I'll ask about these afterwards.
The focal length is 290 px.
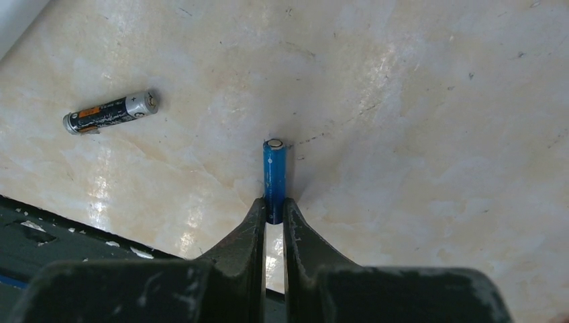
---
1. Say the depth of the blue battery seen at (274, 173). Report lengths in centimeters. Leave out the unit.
13.2
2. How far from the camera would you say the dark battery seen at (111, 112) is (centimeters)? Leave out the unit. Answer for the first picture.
12.3
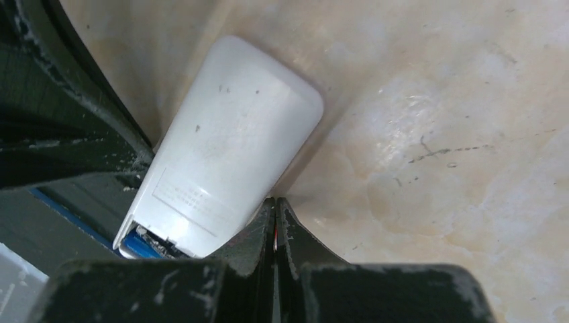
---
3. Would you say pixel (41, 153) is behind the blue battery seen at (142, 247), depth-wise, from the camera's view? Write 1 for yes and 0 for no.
0
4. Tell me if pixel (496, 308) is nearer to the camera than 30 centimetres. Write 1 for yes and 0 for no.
1
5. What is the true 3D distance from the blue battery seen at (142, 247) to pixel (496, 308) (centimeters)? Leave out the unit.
19.0
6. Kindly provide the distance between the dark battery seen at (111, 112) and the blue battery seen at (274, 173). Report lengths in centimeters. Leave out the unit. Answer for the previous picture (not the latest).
7.5
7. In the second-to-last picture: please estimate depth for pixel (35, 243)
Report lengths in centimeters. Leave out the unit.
17.4
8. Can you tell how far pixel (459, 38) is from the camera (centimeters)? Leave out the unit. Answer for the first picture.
11.0
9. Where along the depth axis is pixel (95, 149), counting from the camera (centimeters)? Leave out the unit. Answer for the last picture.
11.8
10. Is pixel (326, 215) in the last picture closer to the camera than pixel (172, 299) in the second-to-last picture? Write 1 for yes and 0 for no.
0
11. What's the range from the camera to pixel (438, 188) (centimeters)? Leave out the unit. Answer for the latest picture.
13.4
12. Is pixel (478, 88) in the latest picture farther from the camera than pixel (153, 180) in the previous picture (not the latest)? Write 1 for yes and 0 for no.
0
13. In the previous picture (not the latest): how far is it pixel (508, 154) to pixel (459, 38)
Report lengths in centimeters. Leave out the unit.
6.0
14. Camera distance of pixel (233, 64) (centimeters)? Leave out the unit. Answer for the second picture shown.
11.6
